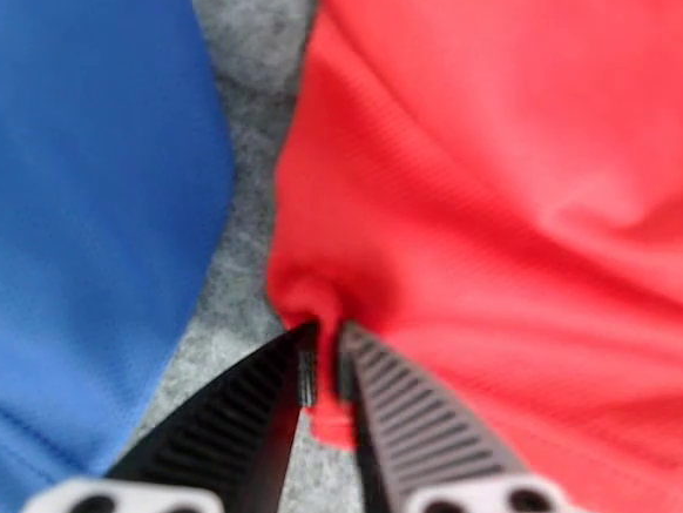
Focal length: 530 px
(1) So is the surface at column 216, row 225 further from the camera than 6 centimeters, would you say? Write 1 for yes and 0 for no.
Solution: 1
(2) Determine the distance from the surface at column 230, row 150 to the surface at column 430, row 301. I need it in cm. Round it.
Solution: That's roughly 6 centimeters.
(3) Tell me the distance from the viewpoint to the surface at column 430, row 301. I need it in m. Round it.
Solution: The depth is 0.13 meters.
